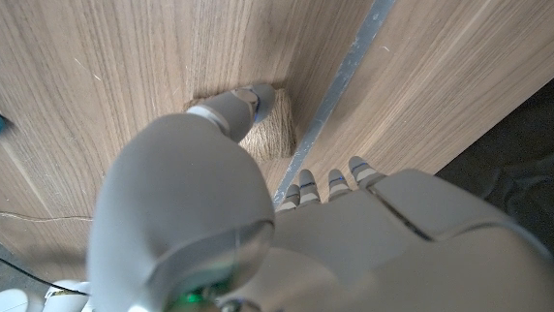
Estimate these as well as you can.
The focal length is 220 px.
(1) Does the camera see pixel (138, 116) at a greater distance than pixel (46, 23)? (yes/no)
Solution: yes
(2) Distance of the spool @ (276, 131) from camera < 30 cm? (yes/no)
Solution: yes
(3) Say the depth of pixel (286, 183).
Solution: 36.8 cm
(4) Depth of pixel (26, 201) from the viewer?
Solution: 32.2 cm
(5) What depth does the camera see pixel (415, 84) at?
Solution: 26.1 cm
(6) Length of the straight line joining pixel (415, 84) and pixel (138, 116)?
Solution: 32.9 cm
